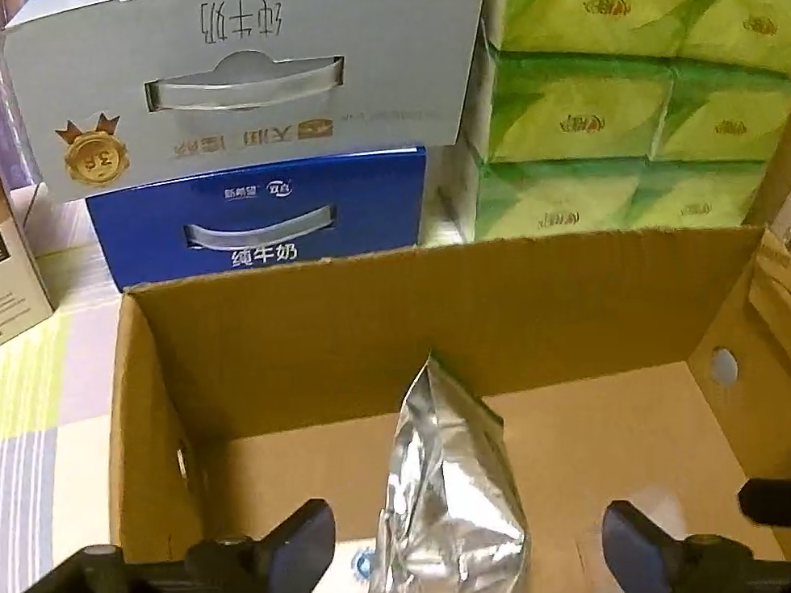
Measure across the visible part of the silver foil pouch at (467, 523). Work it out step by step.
Actual size ≈ 6.6 cm
Endpoints: (383, 509), (526, 533)
Size in the image = √((526 − 383)² + (533 − 509)²) = 145 px
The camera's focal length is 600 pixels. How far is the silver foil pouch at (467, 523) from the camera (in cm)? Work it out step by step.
Depth = focal length × actual size ÷ size in the image = 600 × 6.6 ÷ 145 = 27.3 cm
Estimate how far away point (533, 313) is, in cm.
31.0
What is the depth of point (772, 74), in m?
0.381
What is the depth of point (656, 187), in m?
0.445
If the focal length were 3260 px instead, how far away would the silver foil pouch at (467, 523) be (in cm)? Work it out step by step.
Depth = focal length × actual size ÷ size in the image = 3260 × 6.6 ÷ 145 = 148.4 cm
